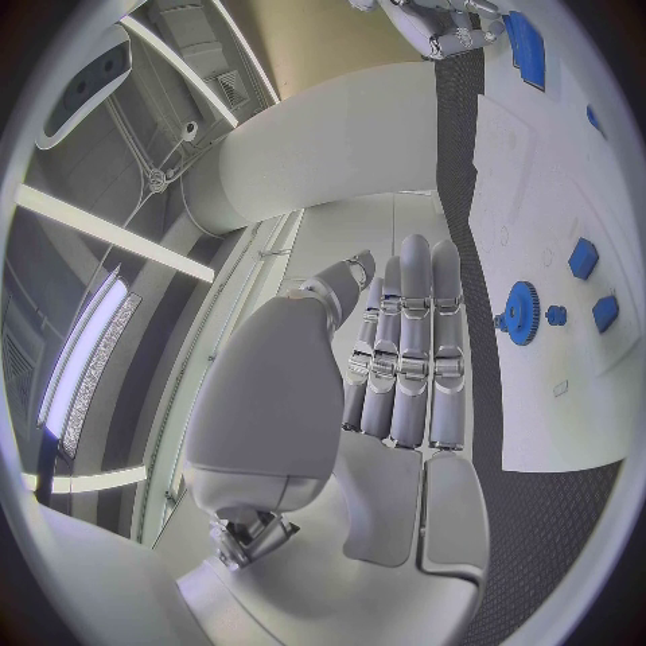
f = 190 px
**does point (271, 283) sit closer to the lens than point (320, 143) does
Yes or no?**
no

**Give me the depth of point (349, 154). [feet] Round it.**
3 ft

**Please tell me the depth of point (307, 238) as seen from the camera. [feet] Round it.**
5 ft

